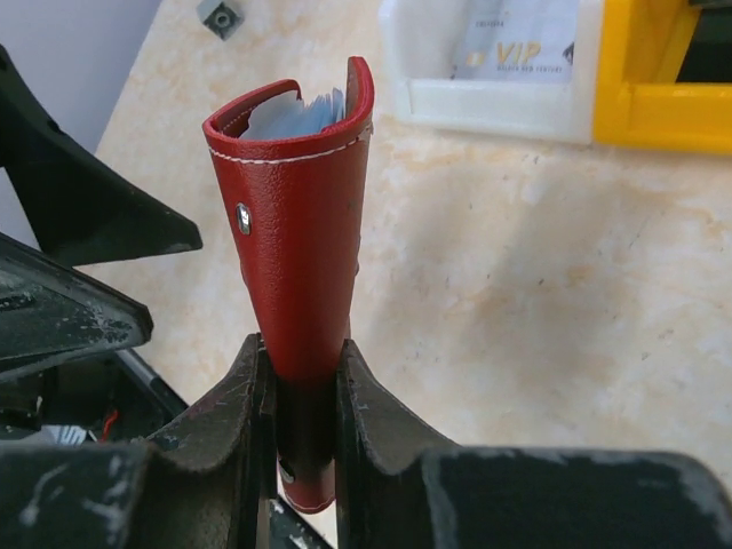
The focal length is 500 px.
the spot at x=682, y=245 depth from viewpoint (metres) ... 0.249
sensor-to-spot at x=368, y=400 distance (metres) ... 0.093
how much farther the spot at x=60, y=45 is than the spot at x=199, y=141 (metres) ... 0.096
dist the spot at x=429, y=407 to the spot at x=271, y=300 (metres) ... 0.215
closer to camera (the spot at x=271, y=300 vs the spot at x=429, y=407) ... spot at x=271, y=300
